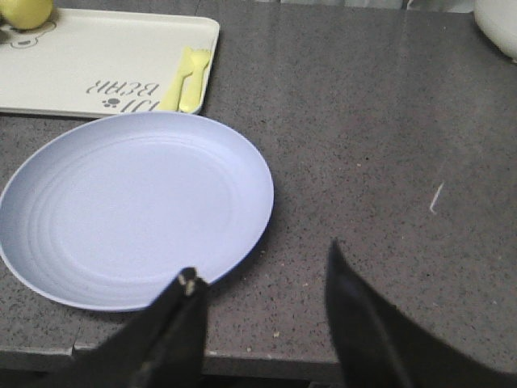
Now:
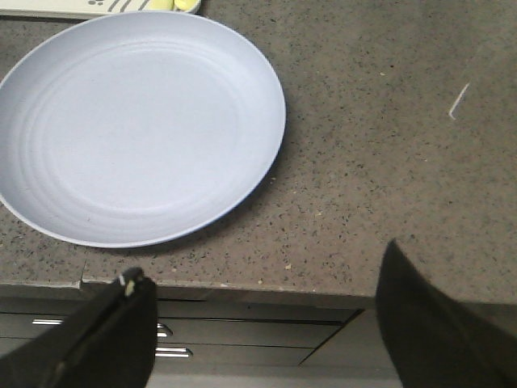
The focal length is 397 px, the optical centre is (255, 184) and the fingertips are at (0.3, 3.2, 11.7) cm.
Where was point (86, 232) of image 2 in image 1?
[84, 298]
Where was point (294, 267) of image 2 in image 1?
[282, 335]
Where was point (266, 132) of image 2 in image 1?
[256, 210]
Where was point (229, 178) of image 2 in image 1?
[221, 250]
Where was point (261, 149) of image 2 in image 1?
[251, 224]
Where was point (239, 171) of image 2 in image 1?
[231, 244]
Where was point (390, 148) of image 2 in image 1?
[369, 226]
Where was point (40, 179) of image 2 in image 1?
[45, 251]
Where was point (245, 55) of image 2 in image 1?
[240, 147]
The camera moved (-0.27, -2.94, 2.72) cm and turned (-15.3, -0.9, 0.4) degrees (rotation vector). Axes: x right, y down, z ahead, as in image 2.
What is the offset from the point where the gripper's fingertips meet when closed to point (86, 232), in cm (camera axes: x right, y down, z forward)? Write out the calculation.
Match in image 1: (84, 298)
Lens distortion: small
Without the rotation = (84, 298) rotated by (15.3, 0.9, -0.4) degrees = (98, 190)
Parallax in y = 190 - 232 = -42 px
Pixels from centre = 190 - 184 = 6 px
Depth = (focal length × move down - pixels from centre × move ahead) / parallax = (397 × (-2.94) - 6 × 2.72) / (-42) = (-1167.18 - 16.32) / (-42) = -1183.5 / (-42) = 28.2 cm
Right of the camera = (x - centre x) × depth / focal length = (86 - 255) × 28.2 / 397 = -12.0 cm
Down from the camera = (y - centre y) × depth / focal length = (232 - 184) × 28.2 / 397 = 3.4 cm
From the fingertips = (right, down, depth) - fingertips = (-12.0, 3.4, 28.2) - (0.3, 3.2, 11.7) = (-12.3, 0.2, 16.5) cm
Between the fingers? no
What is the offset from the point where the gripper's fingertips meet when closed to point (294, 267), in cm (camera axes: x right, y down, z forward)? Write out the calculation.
Match in image 1: (282, 335)
Lens distortion: small
Without the rotation = (282, 335) rotated by (15.3, 0.9, -0.4) degrees = (287, 222)
Parallax in y = 222 - 267 = -45 px
Pixels from centre = 222 - 184 = 38 px
Depth = (focal length × move down - pixels from centre × move ahead) / parallax = (397 × (-2.94) - 38 × 2.72) / (-45) = (-1167.18 - 103.36) / (-45) = -1270.54 / (-45) = 28.2 cm
Right of the camera = (x - centre x) × depth / focal length = (294 - 255) × 28.2 / 397 = 2.8 cm
Down from the camera = (y - centre y) × depth / focal length = (267 - 184) × 28.2 / 397 = 5.9 cm
From the fingertips = (right, down, depth) - fingertips = (2.8, 5.9, 28.2) - (0.3, 3.2, 11.7) = (2.5, 2.7, 16.5) cm
Between the fingers? no
